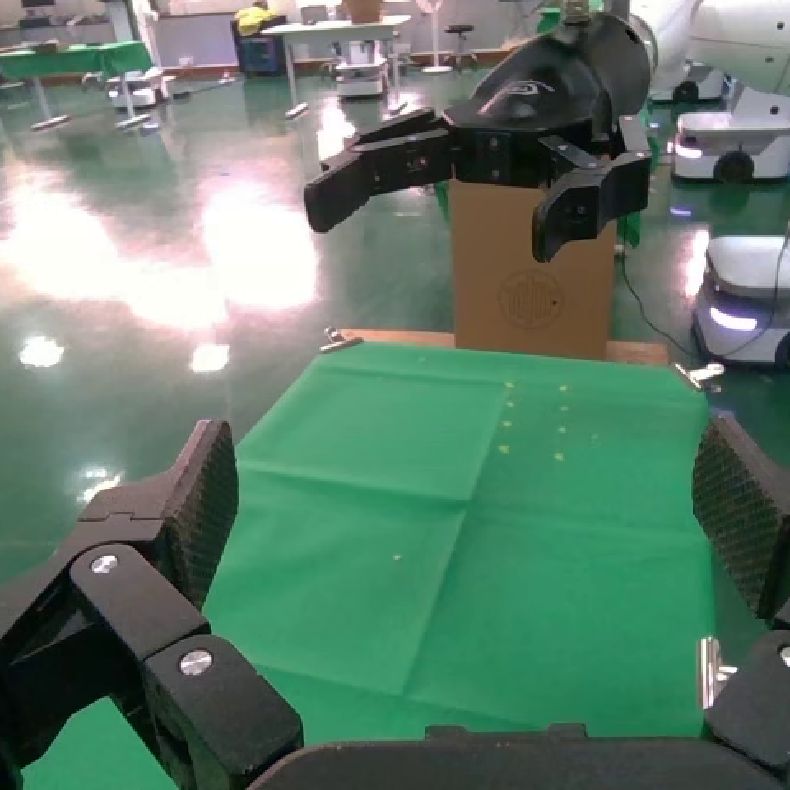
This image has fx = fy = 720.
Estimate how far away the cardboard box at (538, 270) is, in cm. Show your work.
Physical span ≈ 39.3 cm
Edge pixels: (453, 264), (612, 276)
Span in pixels = √((612 - 453)² + (276 - 264)²) = 159 px
Depth = focal length · physical span / span in pixels = 720 · 39.3 / 159 = 178.0 cm
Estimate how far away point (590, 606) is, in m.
0.706
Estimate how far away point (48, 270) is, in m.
3.434
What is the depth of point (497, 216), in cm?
171.7
